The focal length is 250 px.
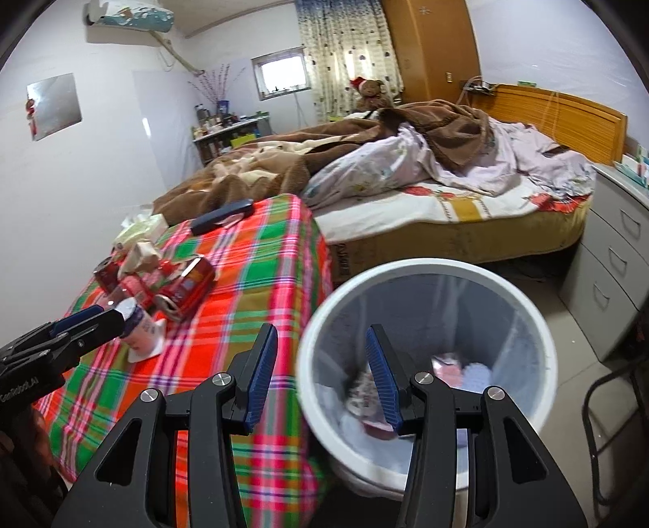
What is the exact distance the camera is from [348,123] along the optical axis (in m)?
1.380

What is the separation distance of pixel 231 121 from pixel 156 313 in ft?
7.937

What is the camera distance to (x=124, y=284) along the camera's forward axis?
0.889ft

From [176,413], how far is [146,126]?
2.163 meters

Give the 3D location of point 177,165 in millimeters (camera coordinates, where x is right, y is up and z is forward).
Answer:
(-1278, 868, 1798)

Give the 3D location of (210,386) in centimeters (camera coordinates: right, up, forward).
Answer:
(-3.7, -4.0, 6.9)

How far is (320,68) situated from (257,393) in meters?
2.737

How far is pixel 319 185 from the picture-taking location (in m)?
0.666

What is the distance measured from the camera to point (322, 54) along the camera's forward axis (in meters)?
1.859

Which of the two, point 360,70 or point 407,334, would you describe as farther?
point 360,70

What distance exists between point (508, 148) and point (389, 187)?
0.594m

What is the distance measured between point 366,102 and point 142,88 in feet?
6.827

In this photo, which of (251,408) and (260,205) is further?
(260,205)

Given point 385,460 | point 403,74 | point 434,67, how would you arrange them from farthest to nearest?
point 403,74
point 434,67
point 385,460

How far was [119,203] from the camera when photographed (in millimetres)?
1170

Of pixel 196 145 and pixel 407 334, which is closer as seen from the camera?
pixel 407 334

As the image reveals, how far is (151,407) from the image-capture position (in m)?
0.055

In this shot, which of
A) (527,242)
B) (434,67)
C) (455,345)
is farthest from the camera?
(434,67)

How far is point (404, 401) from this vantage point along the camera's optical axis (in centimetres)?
6.9

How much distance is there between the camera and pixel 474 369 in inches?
9.41

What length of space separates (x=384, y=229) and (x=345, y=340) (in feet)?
1.303

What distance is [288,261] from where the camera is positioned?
338 millimetres

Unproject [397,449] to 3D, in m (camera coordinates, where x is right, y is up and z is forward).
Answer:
(0.079, -0.194, 0.203)
